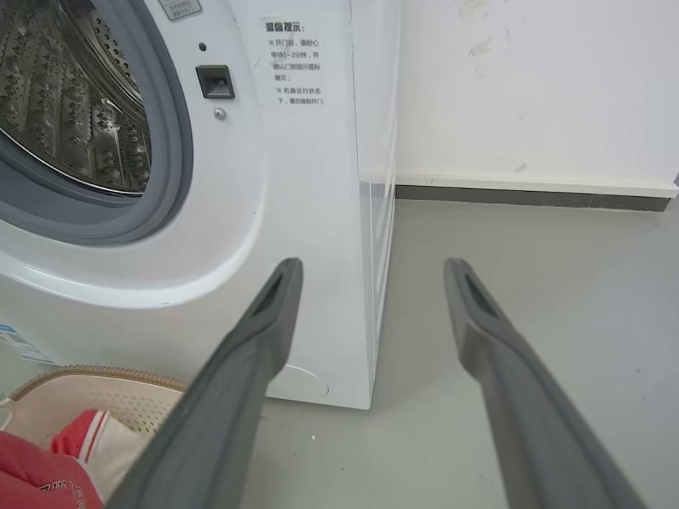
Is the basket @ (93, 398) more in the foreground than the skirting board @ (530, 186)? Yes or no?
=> Yes.
